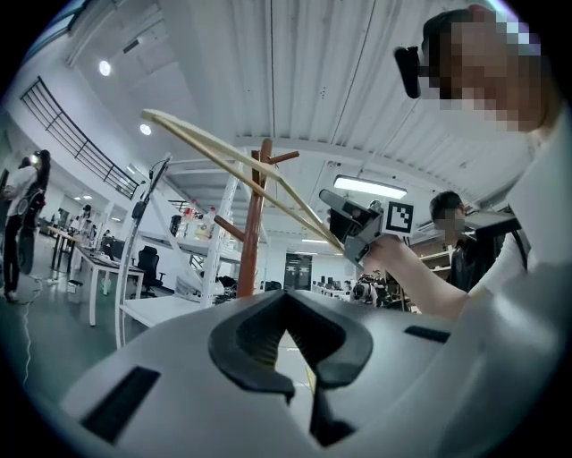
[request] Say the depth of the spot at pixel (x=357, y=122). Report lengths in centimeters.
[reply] approx. 115.3cm
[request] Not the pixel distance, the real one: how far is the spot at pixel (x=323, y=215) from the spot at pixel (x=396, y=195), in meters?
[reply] approx. 1.765m
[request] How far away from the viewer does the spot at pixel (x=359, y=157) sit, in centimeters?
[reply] approx. 146.5cm
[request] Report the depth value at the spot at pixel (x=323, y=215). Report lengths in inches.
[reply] approx. 129.3in
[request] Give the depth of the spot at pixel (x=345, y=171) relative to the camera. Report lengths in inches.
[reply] approx. 74.7in
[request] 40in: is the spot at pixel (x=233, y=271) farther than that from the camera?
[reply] yes
